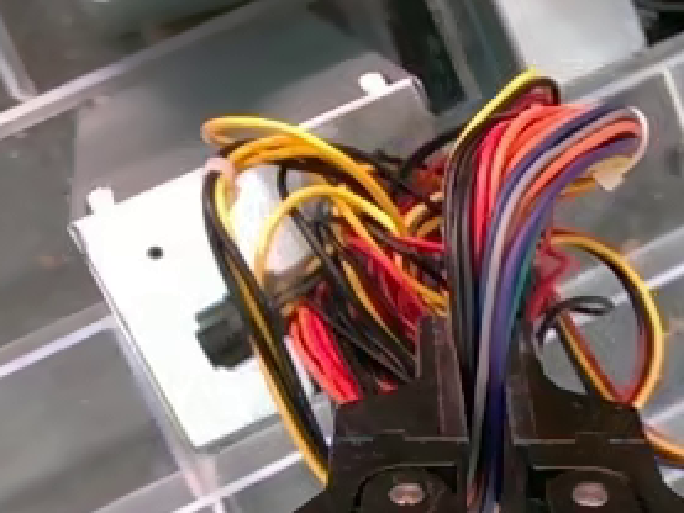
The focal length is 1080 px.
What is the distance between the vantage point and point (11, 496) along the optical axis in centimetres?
42.7

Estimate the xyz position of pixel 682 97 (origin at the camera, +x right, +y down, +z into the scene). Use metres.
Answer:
(0.139, -0.065, 0.438)

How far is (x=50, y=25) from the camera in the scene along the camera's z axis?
40.9 cm

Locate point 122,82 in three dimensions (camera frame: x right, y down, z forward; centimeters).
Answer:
(-8.0, -6.3, 40.8)

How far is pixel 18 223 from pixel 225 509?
138mm

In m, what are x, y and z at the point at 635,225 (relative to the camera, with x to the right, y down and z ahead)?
(0.122, -0.012, 0.442)

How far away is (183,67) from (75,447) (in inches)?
6.06

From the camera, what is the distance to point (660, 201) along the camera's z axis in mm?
444

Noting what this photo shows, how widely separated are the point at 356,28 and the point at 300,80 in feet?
0.094

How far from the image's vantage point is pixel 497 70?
30.3 cm

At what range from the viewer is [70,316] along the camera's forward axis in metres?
0.423

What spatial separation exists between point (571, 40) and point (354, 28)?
13.7cm

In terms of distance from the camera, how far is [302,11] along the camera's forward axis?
40.4 cm

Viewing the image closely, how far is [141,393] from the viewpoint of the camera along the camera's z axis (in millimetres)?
429

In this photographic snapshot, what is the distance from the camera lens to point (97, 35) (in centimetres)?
41.1

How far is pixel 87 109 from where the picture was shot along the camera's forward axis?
411mm
